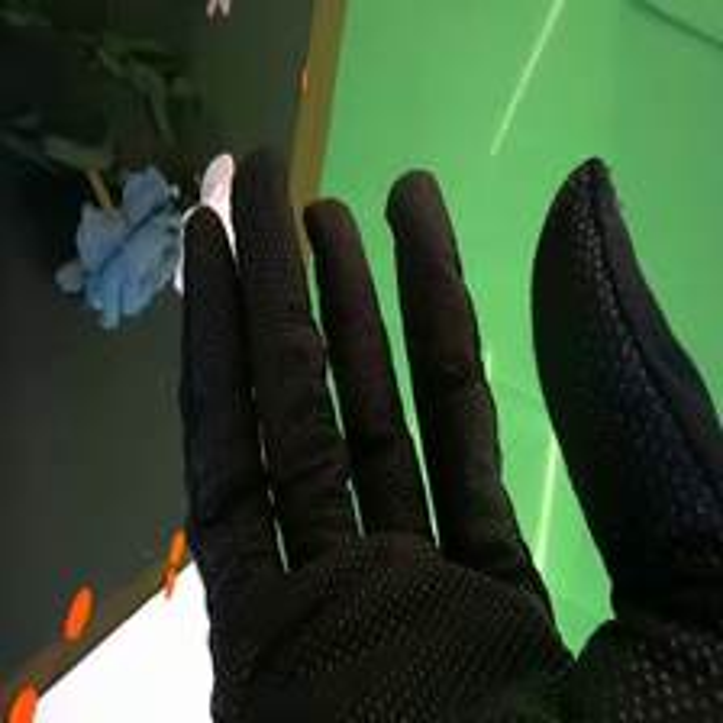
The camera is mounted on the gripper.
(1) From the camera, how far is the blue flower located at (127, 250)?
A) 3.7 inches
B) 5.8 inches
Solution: B
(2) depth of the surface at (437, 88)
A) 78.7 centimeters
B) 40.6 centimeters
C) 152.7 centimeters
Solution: A
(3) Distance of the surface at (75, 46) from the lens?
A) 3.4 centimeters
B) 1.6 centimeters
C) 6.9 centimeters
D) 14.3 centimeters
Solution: D
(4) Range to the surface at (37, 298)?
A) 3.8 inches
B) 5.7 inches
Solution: B
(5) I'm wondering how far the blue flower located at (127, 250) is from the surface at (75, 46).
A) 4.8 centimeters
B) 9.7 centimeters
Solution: A
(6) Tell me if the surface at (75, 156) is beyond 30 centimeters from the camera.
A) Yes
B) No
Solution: B
